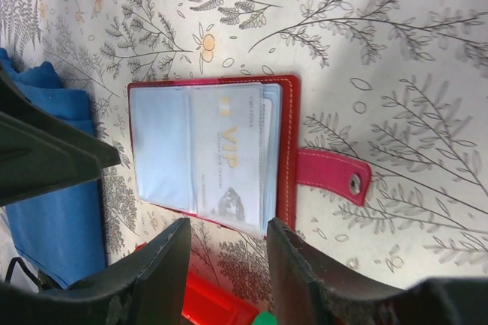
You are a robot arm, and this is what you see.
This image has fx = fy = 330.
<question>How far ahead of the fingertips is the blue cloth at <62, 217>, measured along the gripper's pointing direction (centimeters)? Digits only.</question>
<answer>11.6</answer>
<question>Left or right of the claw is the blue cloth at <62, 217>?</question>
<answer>left</answer>
